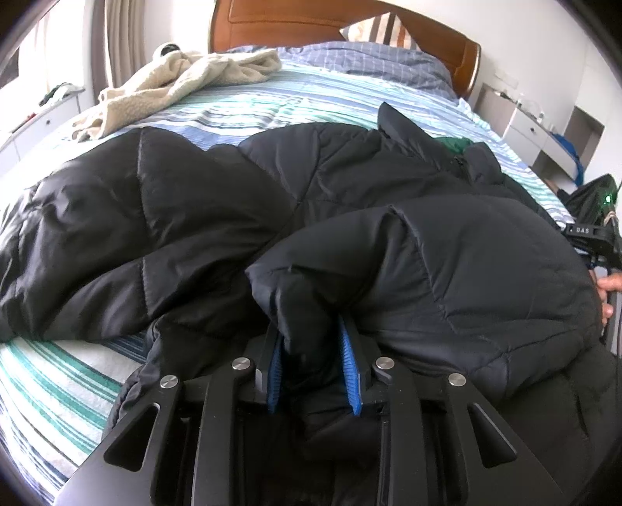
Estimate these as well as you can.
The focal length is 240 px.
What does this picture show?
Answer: A gripper is in front of a black padded jacket that is spread over a bed with striped bedding.
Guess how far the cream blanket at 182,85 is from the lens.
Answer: 0.308 m
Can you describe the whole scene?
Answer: A black padded garment lies across a bed with blue, green and white striped bedding, and a gripper with blue pads reaches toward it from the bottom of the view. Behind it are a cream blanket, a striped pillow and a wooden headboard, with light-coloured furniture on both sides. At the right edge, a hand is partly visible beside another dark device.
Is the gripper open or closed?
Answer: It is open.
